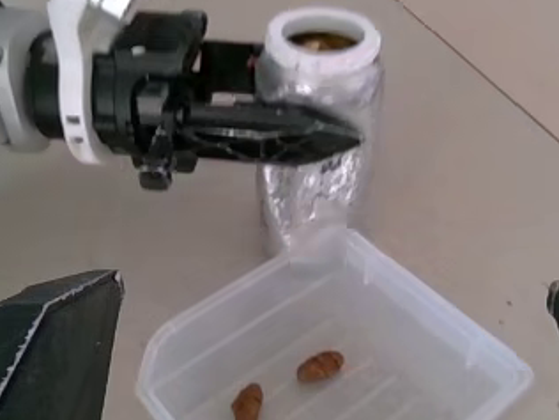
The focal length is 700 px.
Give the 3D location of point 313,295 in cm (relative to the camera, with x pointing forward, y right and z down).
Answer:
(31.9, 1.6, 3.9)

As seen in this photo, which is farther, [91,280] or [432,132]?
[432,132]

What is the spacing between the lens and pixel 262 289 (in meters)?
0.302

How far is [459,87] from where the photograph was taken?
461 mm

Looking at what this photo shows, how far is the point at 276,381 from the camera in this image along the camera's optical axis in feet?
0.945

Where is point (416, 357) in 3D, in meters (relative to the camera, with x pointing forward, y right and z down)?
(0.294, 0.058, 0.063)

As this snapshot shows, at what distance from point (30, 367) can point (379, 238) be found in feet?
0.977

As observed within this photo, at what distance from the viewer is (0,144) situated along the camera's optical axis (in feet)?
0.995

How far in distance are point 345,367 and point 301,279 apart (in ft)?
0.147

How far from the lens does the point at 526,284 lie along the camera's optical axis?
1.096ft

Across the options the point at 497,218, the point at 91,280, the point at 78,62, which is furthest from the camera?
the point at 497,218

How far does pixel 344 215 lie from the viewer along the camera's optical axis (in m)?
0.311

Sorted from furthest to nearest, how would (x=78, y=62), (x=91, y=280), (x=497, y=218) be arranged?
(x=497, y=218) > (x=78, y=62) > (x=91, y=280)

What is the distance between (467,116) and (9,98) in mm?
274

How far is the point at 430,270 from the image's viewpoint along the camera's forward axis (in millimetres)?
342

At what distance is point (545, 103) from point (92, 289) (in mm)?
413

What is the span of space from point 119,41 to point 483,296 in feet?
0.656

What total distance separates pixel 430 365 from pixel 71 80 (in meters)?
0.185

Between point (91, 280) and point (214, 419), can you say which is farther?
point (214, 419)

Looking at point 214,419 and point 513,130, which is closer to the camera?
point 214,419

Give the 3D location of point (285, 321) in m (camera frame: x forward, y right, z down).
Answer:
(0.311, 0.003, 0.050)

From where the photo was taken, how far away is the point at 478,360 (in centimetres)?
27.5

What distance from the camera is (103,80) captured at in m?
0.275
